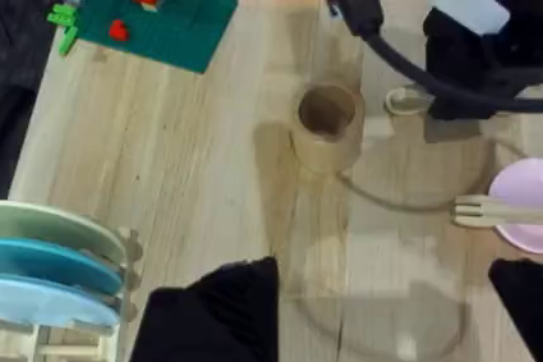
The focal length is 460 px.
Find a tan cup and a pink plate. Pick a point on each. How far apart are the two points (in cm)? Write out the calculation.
Tan cup: pixel (327, 117), depth ~ 38.7 cm
Pink plate: pixel (537, 183), depth ~ 37.5 cm
Offset across the image ~ 17.7 cm
Depth offset = 38.7 - 37.5 = 1.2 cm
Straight-line distance = sqrt(offset across the image**2 + depth offset**2) = sqrt(17.7**2 + 1.2**2) = 17.7 cm
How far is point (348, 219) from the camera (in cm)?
39.0
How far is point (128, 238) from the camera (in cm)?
40.1
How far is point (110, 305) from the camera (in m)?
0.355
